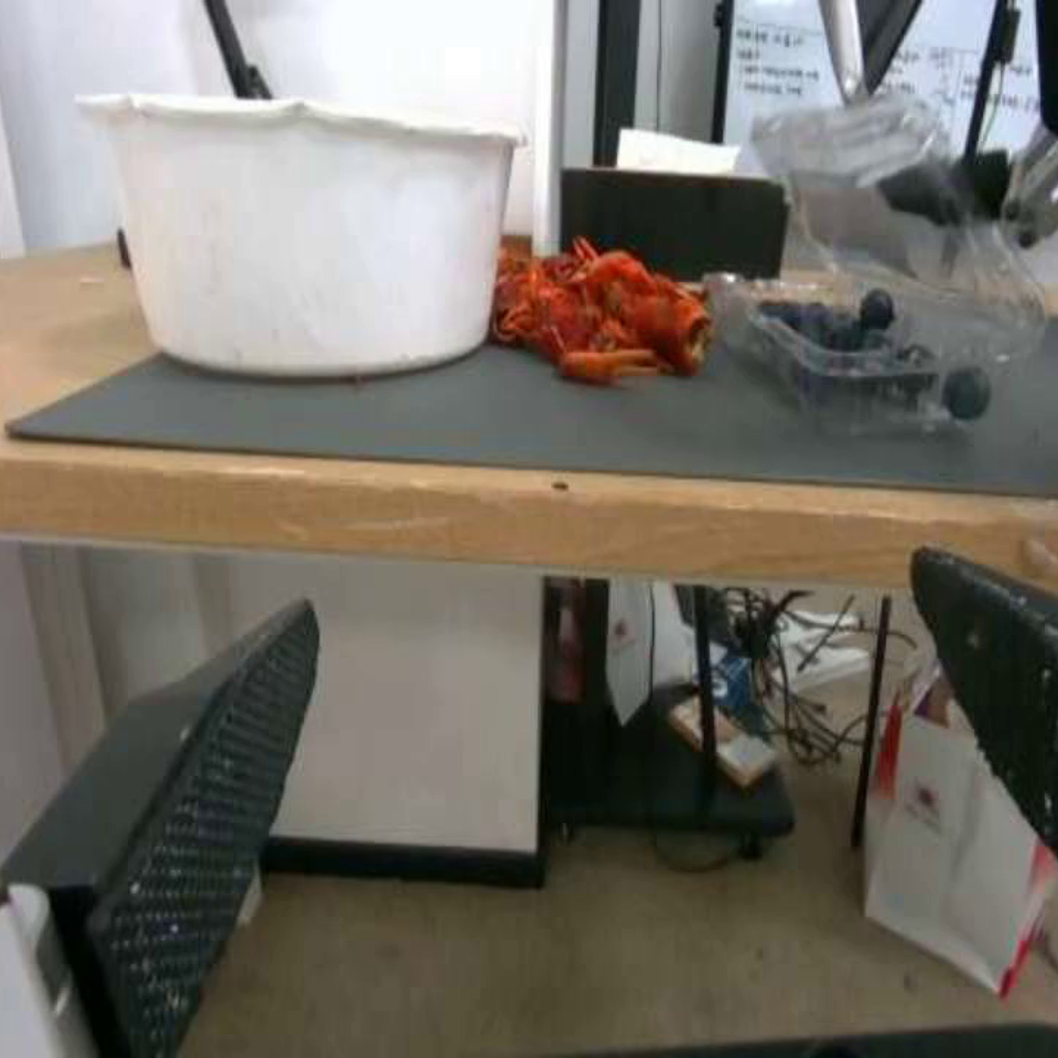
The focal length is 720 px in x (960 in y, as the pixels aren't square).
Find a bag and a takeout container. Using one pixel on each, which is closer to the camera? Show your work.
Bag: pixel (960, 876), depth ≈ 103.7 cm
Takeout container: pixel (309, 237), depth ≈ 31.2 cm
Compare the depths: 31.2 < 103.7
Closer to the camera: takeout container
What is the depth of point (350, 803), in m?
1.13
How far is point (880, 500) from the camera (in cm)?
25.6
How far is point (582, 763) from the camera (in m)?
1.26
